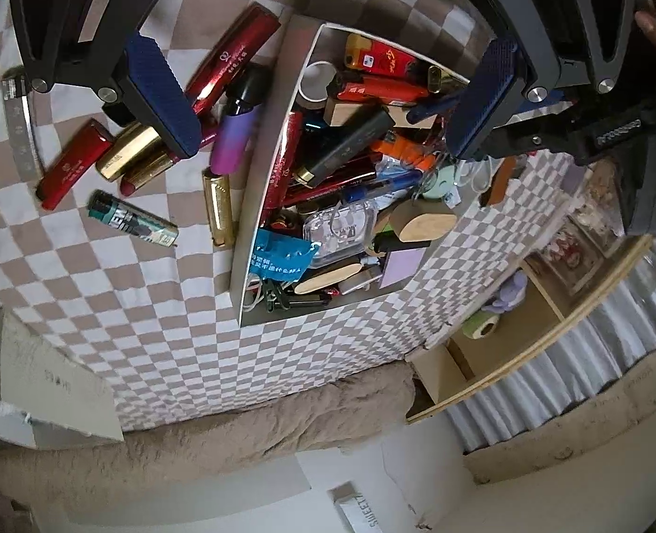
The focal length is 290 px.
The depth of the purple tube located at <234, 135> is 17 cm.
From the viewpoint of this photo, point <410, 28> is 16 cm away.
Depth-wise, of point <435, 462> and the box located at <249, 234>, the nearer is the box located at <249, 234>.
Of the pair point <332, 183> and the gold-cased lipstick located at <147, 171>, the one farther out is point <332, 183>.
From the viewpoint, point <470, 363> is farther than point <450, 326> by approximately 22 cm.
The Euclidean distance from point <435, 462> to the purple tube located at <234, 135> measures 171 cm.
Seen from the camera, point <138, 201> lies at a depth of 19 cm.
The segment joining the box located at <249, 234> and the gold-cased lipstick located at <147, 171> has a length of 9 cm.
